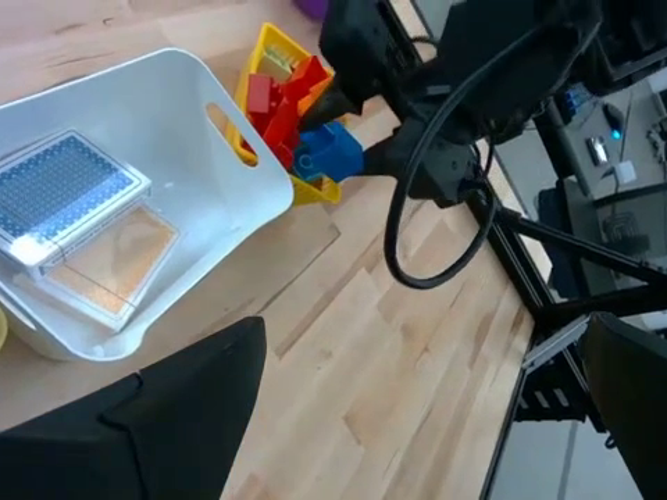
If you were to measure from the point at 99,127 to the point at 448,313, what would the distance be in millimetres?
445

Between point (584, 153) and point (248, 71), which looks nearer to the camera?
point (248, 71)

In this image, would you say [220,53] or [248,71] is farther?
[220,53]

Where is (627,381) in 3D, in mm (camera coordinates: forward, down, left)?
(81, 26, -57)

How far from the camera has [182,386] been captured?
0.244ft

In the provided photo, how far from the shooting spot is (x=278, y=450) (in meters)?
0.381

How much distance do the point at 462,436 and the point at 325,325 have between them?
247 mm

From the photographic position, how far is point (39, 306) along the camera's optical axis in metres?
0.291

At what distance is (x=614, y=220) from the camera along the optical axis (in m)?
2.020

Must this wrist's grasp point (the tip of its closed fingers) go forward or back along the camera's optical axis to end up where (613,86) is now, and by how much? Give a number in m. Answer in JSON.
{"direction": "forward", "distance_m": 0.143}

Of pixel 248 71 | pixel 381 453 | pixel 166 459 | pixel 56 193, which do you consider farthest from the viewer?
pixel 381 453

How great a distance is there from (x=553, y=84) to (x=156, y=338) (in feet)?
1.020

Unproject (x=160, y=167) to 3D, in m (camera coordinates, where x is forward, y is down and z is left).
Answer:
(0.380, -0.067, 0.138)

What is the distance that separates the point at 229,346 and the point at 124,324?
25.1cm

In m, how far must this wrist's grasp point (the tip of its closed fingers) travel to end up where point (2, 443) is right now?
0.082

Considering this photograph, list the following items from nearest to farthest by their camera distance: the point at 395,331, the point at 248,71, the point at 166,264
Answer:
1. the point at 166,264
2. the point at 248,71
3. the point at 395,331

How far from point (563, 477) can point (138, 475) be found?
2825 mm

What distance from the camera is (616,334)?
0.086 metres

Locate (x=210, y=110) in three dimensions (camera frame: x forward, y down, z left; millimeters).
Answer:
(400, -120, 104)

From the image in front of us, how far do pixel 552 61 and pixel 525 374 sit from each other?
590 mm

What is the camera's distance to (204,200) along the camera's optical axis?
0.397 metres

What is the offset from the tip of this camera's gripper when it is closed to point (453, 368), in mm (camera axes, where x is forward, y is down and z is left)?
(465, 135, -135)

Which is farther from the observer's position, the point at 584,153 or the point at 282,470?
the point at 584,153

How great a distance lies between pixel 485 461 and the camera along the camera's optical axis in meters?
0.561

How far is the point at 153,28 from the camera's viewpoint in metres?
0.418

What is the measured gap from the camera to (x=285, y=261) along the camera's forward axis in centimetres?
44.2

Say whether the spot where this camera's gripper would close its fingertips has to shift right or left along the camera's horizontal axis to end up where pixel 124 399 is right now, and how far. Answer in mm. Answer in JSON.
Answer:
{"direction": "left", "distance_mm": 53}
